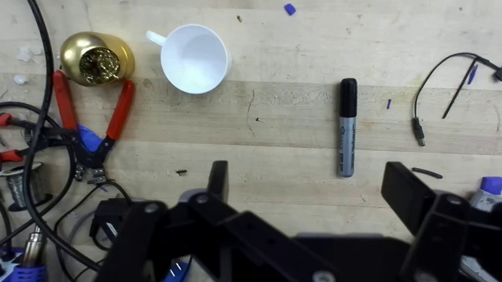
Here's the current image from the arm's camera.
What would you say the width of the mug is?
around 7.1 cm
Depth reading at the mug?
around 31.7 cm
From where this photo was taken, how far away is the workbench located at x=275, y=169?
around 42.5 cm
